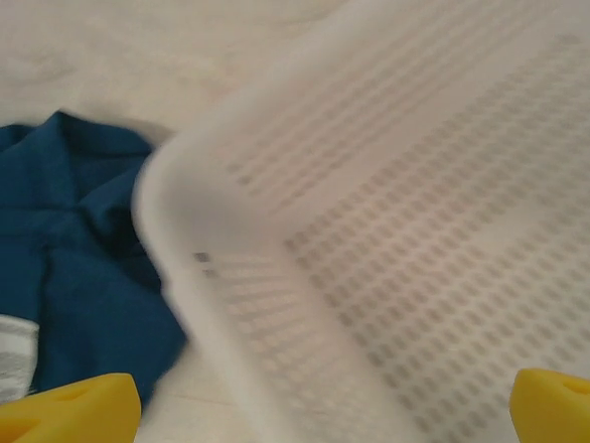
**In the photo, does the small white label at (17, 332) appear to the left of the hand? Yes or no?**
yes

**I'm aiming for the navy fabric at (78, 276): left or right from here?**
Pretty sure it's left.

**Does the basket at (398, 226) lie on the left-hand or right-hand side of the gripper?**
Going by the photo, right.

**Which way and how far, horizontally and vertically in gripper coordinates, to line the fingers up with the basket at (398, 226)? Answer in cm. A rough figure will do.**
The in-plane displacement from the gripper axis to the basket at (398, 226) amounts to 5 centimeters right and 4 centimeters down.

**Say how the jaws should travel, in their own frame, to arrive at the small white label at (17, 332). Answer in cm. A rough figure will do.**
It's 18 centimeters left, 8 centimeters down and 12 centimeters forward.

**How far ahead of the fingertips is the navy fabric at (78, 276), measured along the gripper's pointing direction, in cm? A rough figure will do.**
About 14 centimeters, forward only.

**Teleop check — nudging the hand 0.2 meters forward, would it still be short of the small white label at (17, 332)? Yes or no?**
no

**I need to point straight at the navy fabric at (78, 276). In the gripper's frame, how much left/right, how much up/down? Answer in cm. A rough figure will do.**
In gripper coordinates, pointing the fingers straight at the navy fabric at (78, 276) calls for a shift of 15 centimeters left and 5 centimeters down.

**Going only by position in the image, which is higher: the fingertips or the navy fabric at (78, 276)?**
In the image, the navy fabric at (78, 276) appears higher than the fingertips.

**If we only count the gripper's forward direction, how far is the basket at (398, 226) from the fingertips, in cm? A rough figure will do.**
Approx. 18 centimeters.

